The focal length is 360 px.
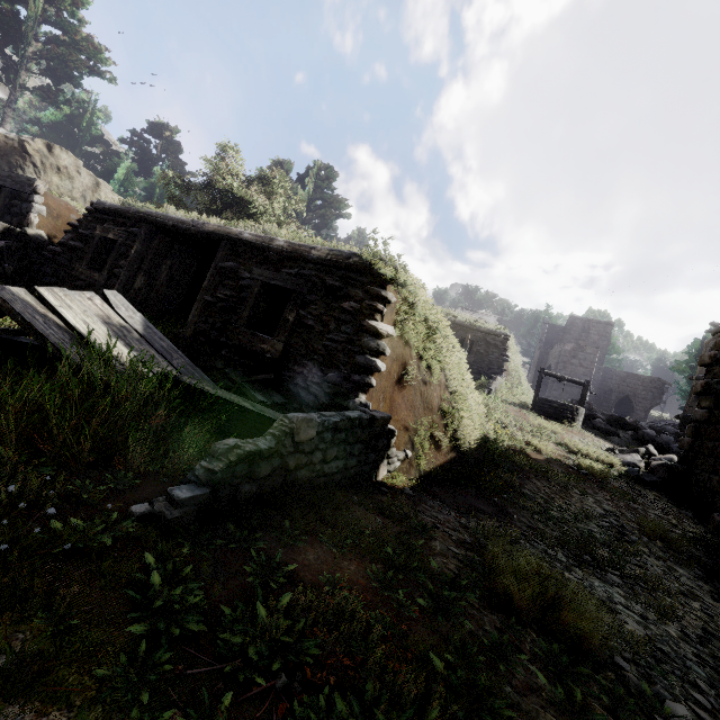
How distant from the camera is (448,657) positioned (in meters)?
2.07

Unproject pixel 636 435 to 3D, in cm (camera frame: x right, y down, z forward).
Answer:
(1177, 324, 1534)

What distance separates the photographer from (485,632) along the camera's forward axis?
255 cm

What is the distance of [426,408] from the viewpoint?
6.31 metres

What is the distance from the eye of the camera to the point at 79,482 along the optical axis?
2359 mm

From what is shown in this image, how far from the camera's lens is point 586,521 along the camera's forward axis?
6633 millimetres

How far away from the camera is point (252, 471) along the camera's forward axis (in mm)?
2834

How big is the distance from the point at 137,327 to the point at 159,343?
32cm

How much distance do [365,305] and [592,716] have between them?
4.36 m

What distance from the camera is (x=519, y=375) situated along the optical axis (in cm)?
1969

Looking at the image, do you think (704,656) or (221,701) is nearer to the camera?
(221,701)

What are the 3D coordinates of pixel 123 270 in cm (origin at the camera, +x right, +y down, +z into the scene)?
(-525, -198, 799)

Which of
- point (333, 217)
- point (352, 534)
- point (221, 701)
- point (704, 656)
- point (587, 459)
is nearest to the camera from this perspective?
point (221, 701)

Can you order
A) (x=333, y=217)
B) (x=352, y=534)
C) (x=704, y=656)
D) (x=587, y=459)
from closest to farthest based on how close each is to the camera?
(x=352, y=534), (x=704, y=656), (x=587, y=459), (x=333, y=217)

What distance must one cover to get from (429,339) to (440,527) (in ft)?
11.3

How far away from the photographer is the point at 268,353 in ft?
18.8

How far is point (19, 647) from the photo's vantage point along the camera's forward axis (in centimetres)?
133

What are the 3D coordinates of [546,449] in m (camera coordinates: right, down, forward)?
(5.28, 2.54, 10.21)

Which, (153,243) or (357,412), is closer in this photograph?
(357,412)

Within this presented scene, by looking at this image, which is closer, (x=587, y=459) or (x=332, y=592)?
(x=332, y=592)

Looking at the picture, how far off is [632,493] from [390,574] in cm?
932

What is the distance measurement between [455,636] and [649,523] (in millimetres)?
7176

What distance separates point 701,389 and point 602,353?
30.6 metres
